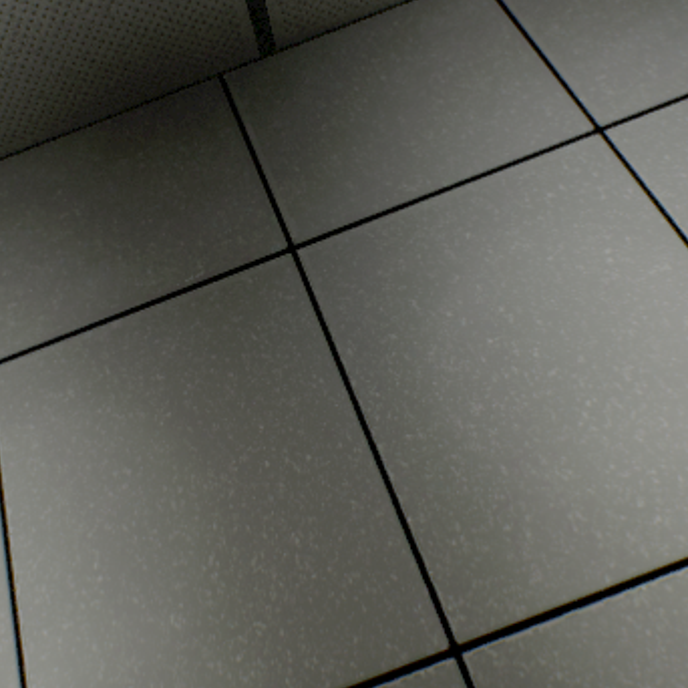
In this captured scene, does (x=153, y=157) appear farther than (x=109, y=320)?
Yes

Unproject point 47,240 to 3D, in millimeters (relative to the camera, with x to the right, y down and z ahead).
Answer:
(-903, -316, 1835)

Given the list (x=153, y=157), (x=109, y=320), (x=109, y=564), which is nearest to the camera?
(x=109, y=564)

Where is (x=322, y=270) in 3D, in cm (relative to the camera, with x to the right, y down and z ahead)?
(-6, -21, 175)

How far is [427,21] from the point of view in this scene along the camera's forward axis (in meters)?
1.99

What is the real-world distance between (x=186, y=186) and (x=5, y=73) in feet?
1.97

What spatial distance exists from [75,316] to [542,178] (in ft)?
4.44

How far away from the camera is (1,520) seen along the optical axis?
1599mm

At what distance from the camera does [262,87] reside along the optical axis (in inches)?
77.0

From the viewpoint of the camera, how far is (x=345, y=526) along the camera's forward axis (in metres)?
1.55

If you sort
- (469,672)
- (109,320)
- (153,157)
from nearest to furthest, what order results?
1. (469,672)
2. (109,320)
3. (153,157)

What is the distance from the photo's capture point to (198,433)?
164 centimetres

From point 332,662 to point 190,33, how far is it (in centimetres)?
166

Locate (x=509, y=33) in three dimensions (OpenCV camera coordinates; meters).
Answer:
(0.51, -0.97, 1.95)

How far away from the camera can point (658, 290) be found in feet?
5.50

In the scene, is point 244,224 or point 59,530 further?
point 244,224

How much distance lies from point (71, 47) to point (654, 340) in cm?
170

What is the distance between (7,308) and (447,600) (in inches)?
54.0

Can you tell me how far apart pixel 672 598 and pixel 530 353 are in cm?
55

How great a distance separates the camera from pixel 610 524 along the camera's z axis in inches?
60.2

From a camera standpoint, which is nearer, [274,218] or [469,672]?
[469,672]

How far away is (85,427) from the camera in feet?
5.44

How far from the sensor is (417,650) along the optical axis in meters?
1.48
